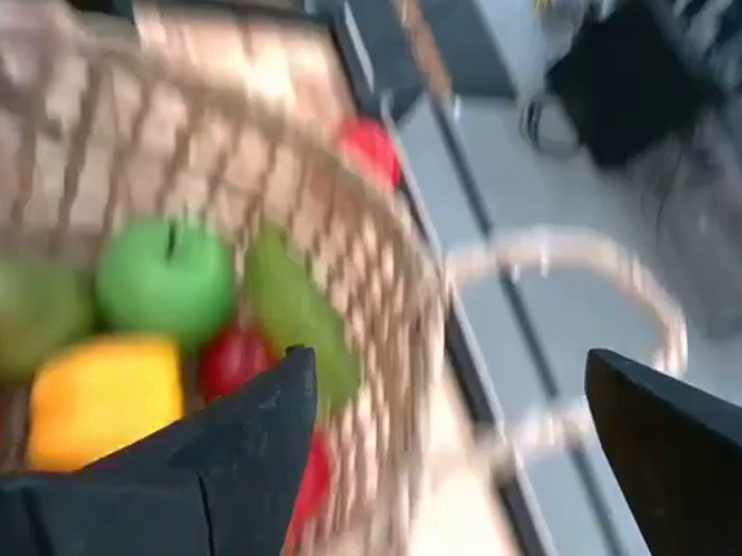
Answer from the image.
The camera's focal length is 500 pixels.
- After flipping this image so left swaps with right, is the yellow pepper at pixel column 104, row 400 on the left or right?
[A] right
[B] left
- A
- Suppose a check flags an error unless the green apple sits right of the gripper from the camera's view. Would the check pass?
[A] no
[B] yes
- A
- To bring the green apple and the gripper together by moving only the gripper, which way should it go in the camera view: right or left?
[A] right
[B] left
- B
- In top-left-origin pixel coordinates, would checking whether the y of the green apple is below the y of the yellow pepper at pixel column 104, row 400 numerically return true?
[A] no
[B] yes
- B
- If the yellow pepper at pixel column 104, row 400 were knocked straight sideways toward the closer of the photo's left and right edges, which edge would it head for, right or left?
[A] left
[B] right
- A
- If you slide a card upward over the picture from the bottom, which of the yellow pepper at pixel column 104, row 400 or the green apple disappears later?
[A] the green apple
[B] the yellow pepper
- A
